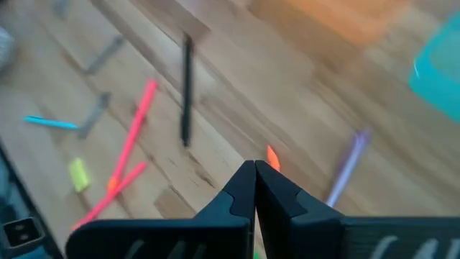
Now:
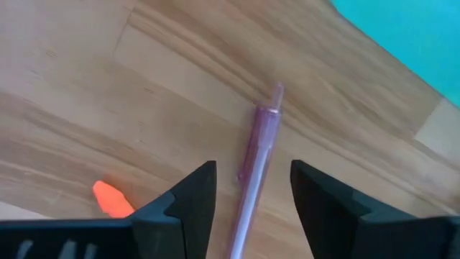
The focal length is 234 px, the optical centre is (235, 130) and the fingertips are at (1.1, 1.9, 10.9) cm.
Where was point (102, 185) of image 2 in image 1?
[269, 149]
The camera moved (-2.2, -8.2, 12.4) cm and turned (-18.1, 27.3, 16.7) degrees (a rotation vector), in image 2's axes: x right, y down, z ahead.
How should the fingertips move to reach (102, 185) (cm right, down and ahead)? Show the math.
Same point in image 1: (269, 149)
Lens distortion: small
Without the rotation = (269, 149) rotated by (18.1, -27.3, -16.7) degrees = (147, 79)
Shift in y = 79 − 185 = -106 px
Pixels from centre = 79 − 130 = -51 px
Depth = (focal length × move down − pixels from centre × move ahead) ÷ shift = (234 × (-8.2) − (-51) × 12.4) ÷ (-106) = (-1918.8 − (-632.4)) ÷ (-106) = -1286.4 ÷ (-106) = 12.1 cm
Right of the camera = (x − centre x) × depth ÷ focal length = (102 − 235) × 12.1 ÷ 234 = -6.9 cm
Down from the camera = (y − centre y) × depth ÷ focal length = (185 − 130) × 12.1 ÷ 234 = 2.8 cm
Offset = (right, down, depth) − fingertips = (-6.9, 2.8, 12.1) − (1.1, 1.9, 10.9) = (-8.0, 0.9, 1.2) cm
Would the fingertips close on that exact spot? no
